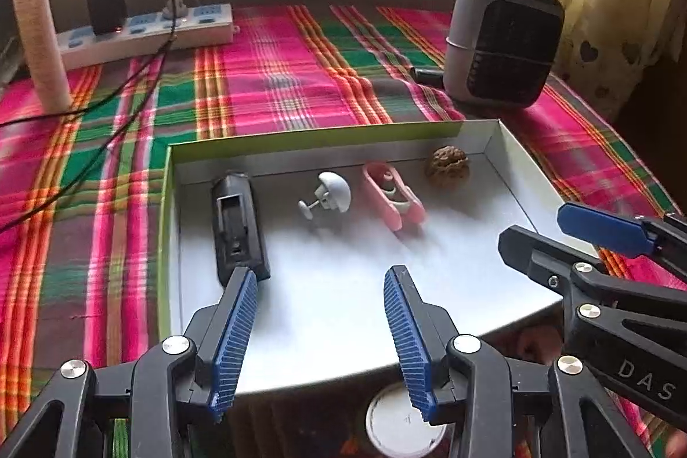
The power strip vs the round white lid, which is nearer the lens?
The round white lid is the nearer one.
Depth of the pink clip from the viewer? No need to be exact.
I'd estimate 22 centimeters.
the depth at the walnut located at (447,168)? No need to be exact.
The depth is 23 centimeters.
width of the walnut located at (447,168)? No need to be exact.
It measures about 3 centimeters.
